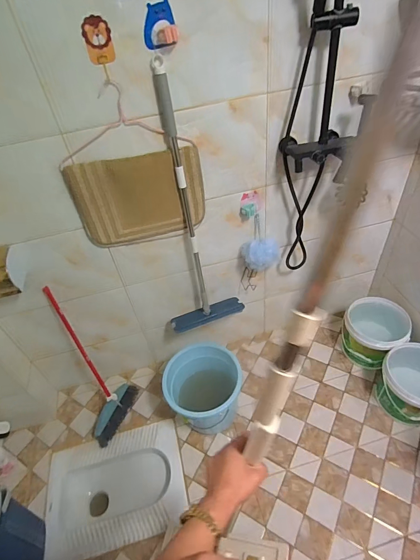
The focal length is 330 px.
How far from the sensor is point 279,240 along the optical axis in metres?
1.291

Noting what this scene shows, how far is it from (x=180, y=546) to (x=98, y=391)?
131.1cm

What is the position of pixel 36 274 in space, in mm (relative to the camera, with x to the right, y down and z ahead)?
(-619, -21, 1163)

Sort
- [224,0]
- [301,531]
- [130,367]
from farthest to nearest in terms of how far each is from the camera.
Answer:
1. [130,367]
2. [301,531]
3. [224,0]

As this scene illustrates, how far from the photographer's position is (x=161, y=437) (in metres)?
1.444

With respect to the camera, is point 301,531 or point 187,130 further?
point 301,531

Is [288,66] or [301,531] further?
[301,531]

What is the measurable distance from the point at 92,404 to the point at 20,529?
1.848 feet

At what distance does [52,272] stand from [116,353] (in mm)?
541

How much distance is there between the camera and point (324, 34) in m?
0.864

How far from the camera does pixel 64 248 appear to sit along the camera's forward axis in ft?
3.735

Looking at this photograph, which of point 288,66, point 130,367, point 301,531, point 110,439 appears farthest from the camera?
point 130,367

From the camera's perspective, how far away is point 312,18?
0.848 metres

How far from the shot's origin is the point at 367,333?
1.465 meters

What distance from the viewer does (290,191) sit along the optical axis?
116.4 cm

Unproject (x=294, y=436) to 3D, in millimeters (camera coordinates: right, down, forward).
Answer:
(353, 648, 1354)

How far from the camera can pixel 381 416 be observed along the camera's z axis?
137.5 cm

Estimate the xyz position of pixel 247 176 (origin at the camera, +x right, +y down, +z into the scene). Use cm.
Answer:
(13.0, -35.7, 112.7)

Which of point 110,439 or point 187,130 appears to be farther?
point 110,439

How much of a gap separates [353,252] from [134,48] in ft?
3.917

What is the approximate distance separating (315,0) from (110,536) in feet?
5.945

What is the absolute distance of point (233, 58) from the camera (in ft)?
2.910

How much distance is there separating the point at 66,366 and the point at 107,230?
2.708 ft
